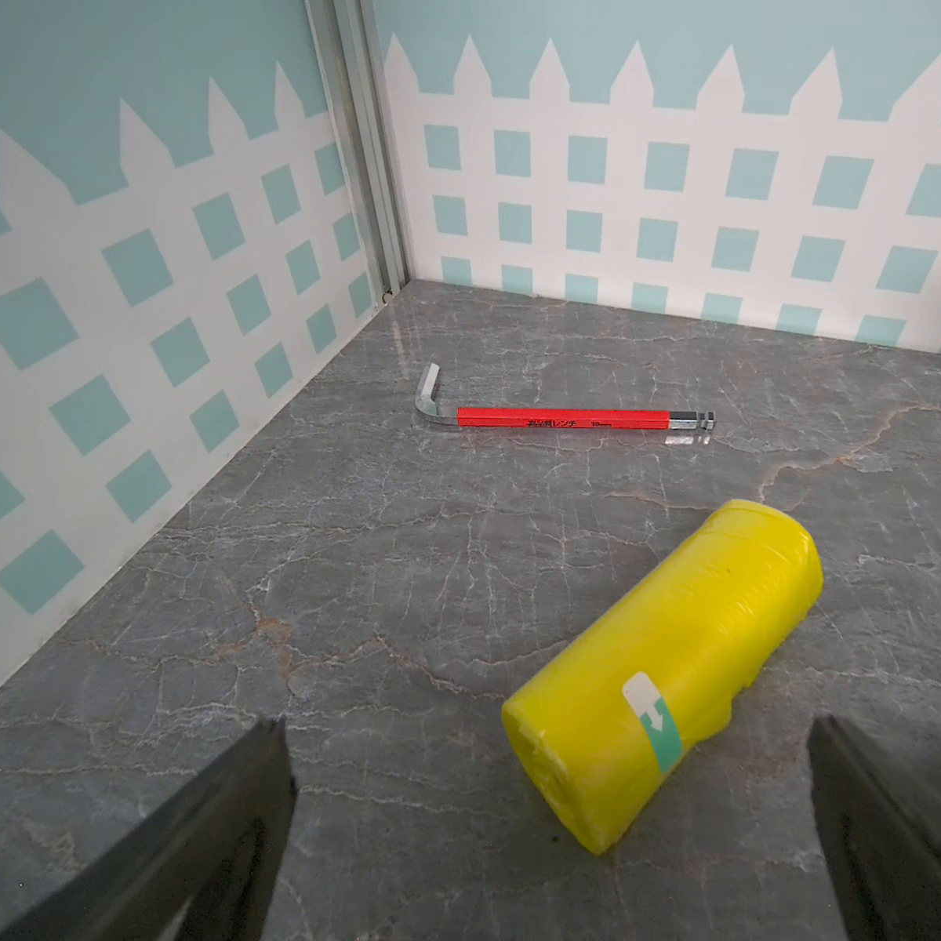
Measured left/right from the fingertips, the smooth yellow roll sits 3 cm right.
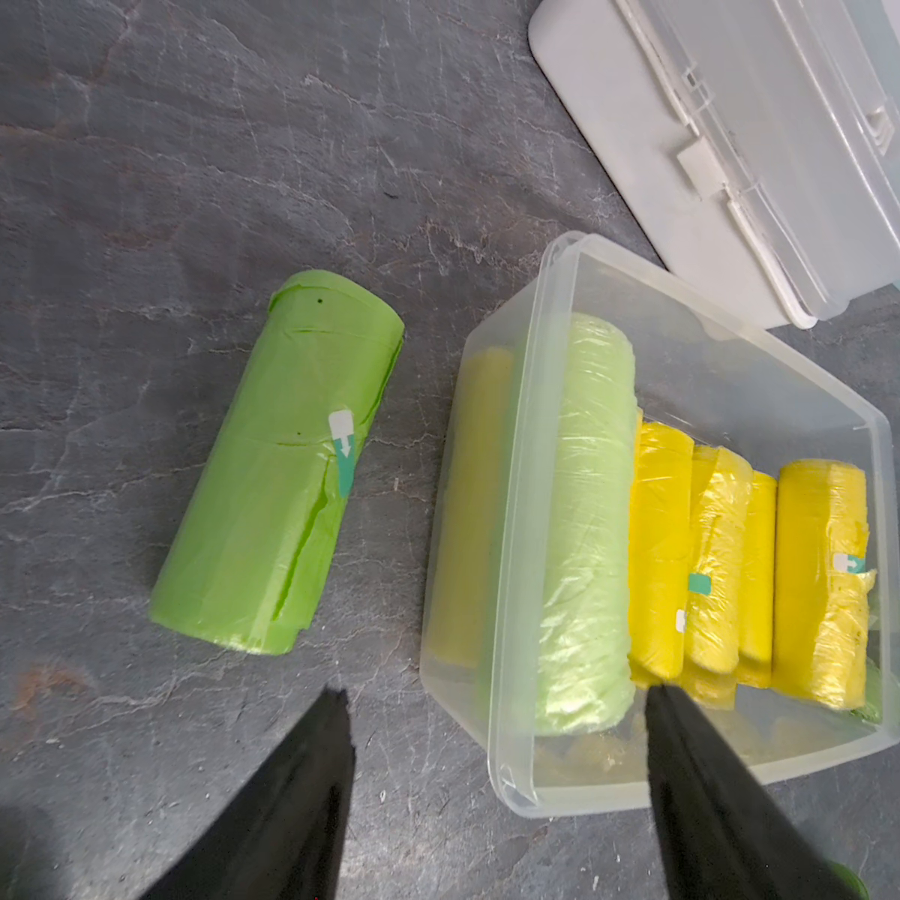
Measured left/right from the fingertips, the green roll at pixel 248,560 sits 8 cm left.
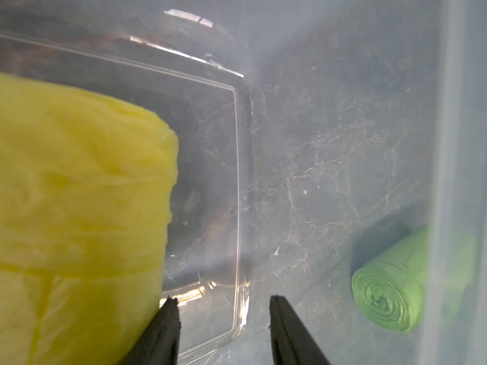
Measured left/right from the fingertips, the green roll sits 14 cm right.
